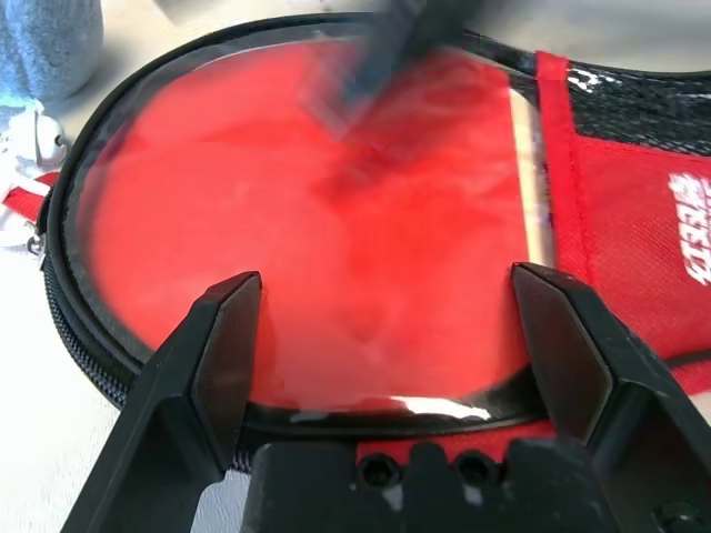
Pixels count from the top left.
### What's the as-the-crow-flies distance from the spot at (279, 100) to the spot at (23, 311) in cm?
11.0

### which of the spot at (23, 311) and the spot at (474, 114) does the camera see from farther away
spot at (474, 114)

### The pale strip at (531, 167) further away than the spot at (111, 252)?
yes

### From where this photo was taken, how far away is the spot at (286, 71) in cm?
17.7

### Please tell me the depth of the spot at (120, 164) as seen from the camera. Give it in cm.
14.8

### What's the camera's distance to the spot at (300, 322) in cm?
12.1

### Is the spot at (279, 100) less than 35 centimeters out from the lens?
yes

